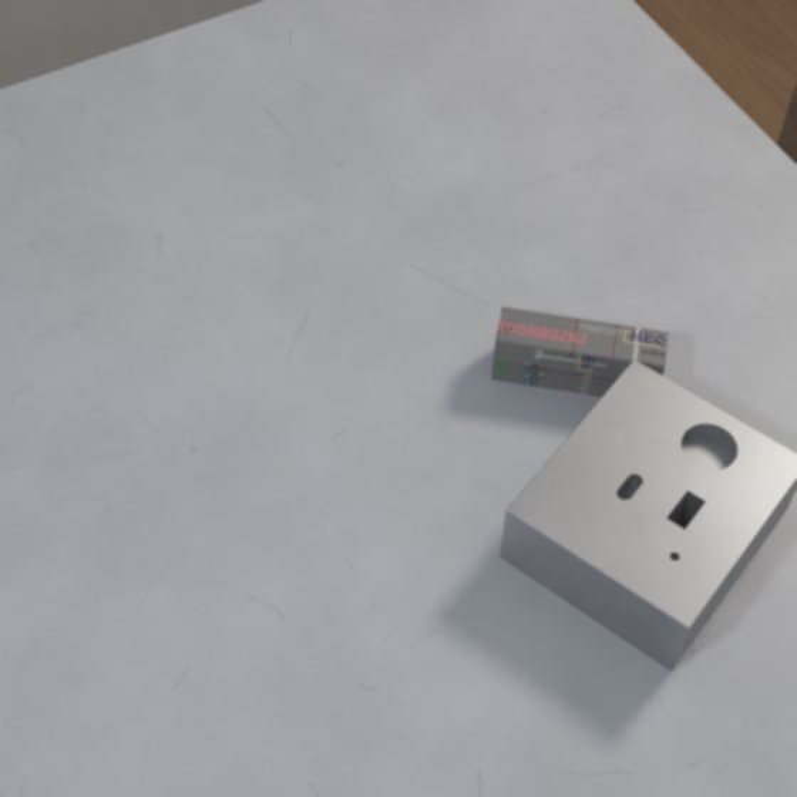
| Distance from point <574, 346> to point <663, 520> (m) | 0.103 |
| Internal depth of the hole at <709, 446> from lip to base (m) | 0.009 |
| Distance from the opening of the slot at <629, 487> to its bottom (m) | 0.011 |
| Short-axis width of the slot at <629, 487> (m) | 0.007 |
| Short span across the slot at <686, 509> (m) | 0.009 |
